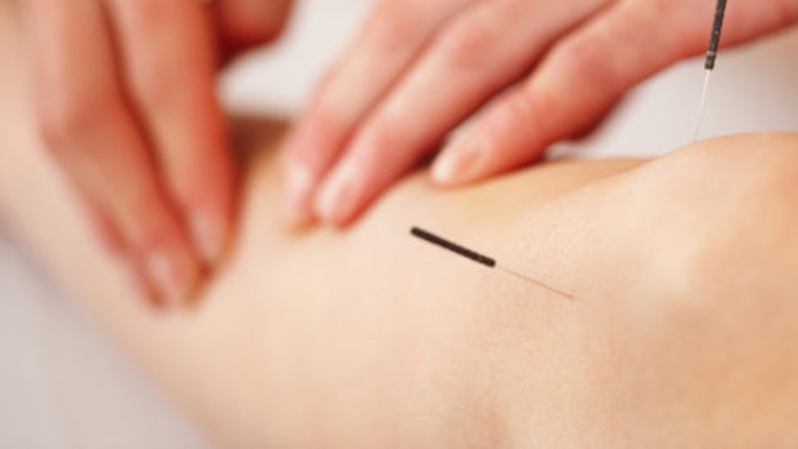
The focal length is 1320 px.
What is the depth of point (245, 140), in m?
0.401
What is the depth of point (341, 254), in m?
0.337
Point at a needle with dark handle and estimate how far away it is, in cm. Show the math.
Location: (479, 259)
Opposite edges: (412, 229), (573, 298)
Apparent size = √((573 − 412)² + (298 − 229)²) = 175 px
Physical size ≈ 3.9 cm
Depth = focal length × physical size ÷ apparent size = 1320 × 3.9 ÷ 175 = 29.4 cm
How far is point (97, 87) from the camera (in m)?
0.382
